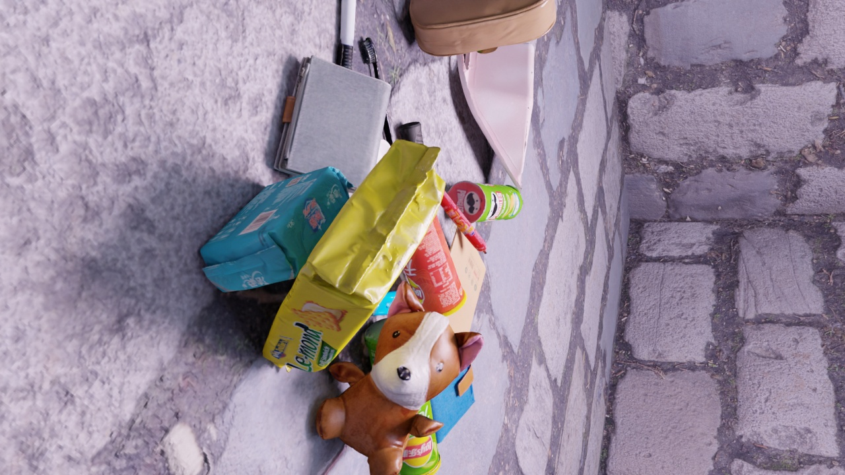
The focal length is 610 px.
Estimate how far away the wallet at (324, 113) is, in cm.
63.6
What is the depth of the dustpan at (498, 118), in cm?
112.9
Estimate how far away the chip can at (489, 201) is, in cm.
109.1
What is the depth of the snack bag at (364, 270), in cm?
55.4
